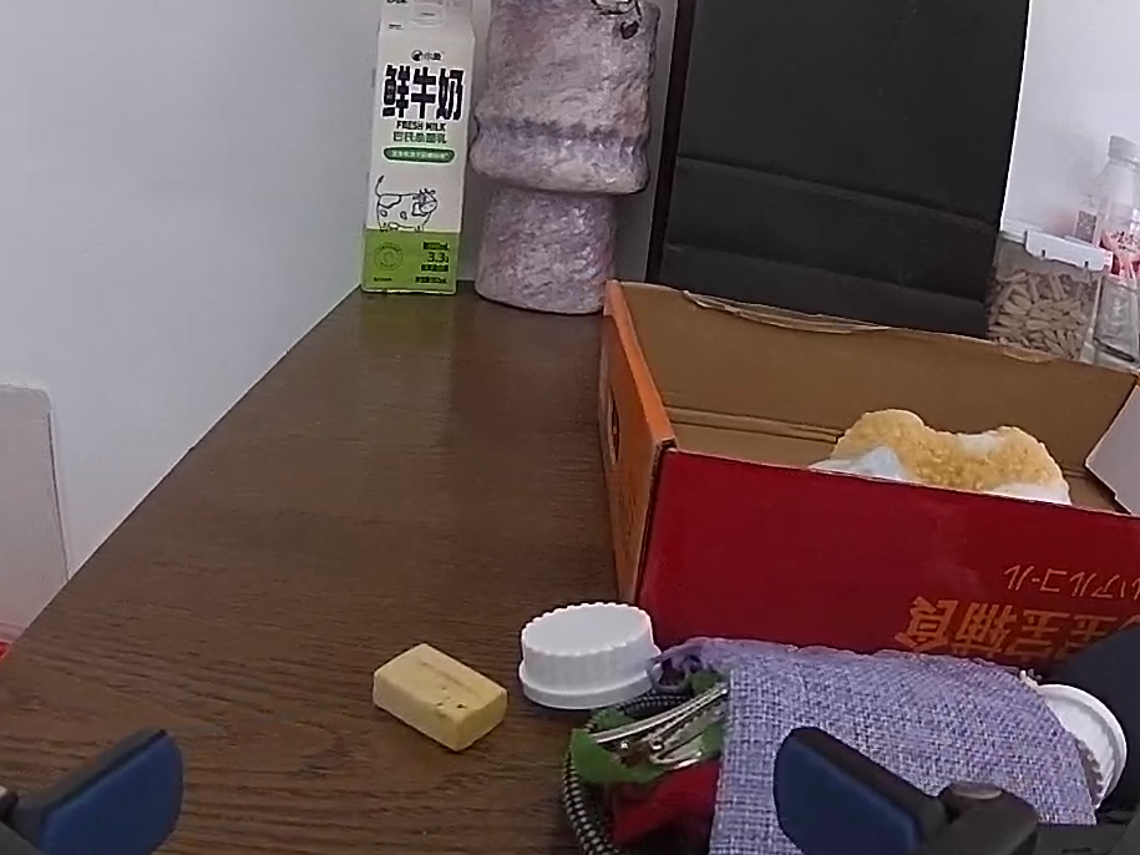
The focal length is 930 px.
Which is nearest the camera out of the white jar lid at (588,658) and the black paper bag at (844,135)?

Between the black paper bag at (844,135) and the white jar lid at (588,658), the nearer to the camera turns out to be the white jar lid.

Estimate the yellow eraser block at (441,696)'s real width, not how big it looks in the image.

Width-wise, the yellow eraser block at (441,696) comes in at 2.3 centimeters.

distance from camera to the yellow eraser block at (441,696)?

From where the picture was taken, the yellow eraser block at (441,696) is about 24.7 centimeters away.

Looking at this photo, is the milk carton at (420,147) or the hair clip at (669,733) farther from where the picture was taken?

In terms of distance to the camera, between the milk carton at (420,147) and the hair clip at (669,733) the larger belongs to the milk carton.

